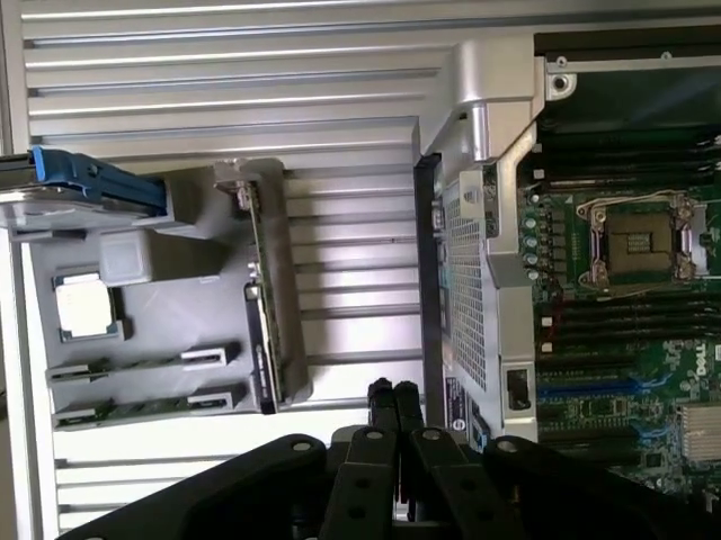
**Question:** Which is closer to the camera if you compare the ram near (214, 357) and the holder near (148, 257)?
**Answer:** the holder

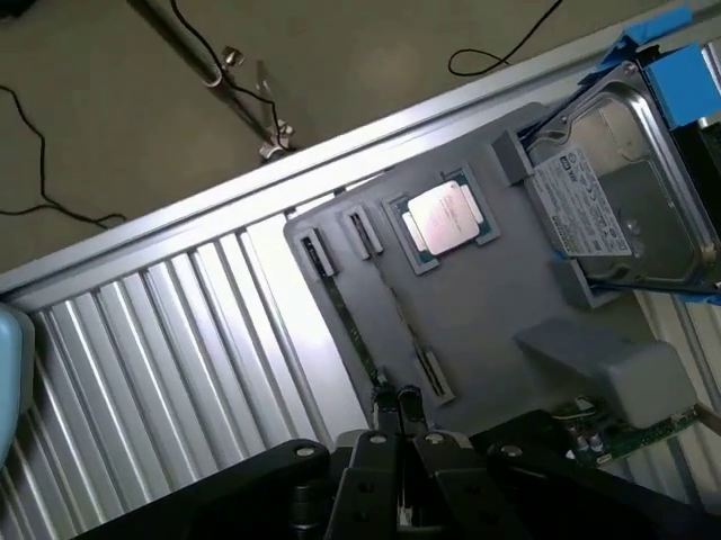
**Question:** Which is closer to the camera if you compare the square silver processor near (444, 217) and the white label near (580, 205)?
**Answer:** the white label

